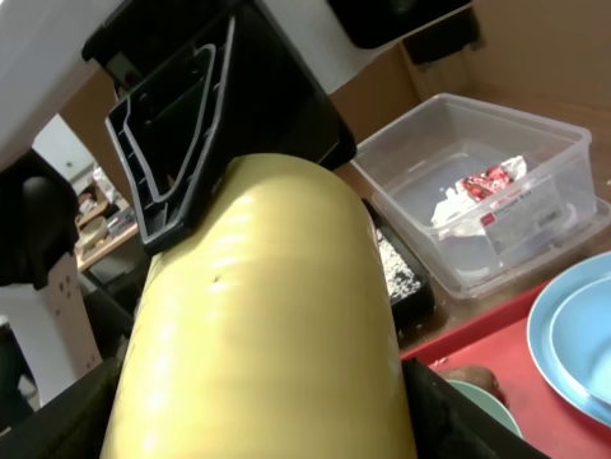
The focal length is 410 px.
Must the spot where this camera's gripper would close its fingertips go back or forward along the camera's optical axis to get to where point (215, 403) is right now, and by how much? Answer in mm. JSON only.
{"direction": "back", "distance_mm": 30}

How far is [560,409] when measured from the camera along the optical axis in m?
0.349

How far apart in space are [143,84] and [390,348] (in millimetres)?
111

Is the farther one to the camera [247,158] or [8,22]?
[8,22]

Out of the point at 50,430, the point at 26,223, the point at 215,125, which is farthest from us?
the point at 26,223

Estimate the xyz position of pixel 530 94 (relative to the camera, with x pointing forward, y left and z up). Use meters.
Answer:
(0.749, -0.384, 0.231)

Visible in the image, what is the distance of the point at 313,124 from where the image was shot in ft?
0.460

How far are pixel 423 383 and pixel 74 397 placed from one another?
6.5 centimetres

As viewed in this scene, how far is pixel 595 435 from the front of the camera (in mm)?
326

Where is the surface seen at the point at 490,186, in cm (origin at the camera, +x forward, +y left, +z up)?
(56.4, -23.9, 5.6)

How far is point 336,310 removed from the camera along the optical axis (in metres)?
0.082

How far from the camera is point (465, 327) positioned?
1.428 ft

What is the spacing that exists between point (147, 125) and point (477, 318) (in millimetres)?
398

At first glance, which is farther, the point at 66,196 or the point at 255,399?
the point at 66,196

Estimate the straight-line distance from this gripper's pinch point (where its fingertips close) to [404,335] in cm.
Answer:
42.1

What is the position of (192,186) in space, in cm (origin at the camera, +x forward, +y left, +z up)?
(9.4, 2.6, 1.0)

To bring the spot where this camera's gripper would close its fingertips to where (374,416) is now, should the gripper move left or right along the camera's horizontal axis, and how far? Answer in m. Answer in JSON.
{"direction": "right", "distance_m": 0.022}

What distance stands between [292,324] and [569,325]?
14.98 inches

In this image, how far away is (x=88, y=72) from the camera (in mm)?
227

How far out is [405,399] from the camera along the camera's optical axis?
88 mm

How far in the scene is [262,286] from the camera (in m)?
0.079

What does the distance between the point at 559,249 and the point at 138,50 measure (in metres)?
0.471

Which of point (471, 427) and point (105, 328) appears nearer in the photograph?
point (471, 427)

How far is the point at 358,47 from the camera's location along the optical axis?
0.145 metres

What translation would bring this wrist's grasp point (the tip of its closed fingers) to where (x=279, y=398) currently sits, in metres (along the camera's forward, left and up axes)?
(-0.028, -0.006, 0.008)

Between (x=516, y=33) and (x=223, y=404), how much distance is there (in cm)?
79.1

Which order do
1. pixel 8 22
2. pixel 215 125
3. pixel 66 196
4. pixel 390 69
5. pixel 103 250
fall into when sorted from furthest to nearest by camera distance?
pixel 103 250 → pixel 390 69 → pixel 66 196 → pixel 8 22 → pixel 215 125
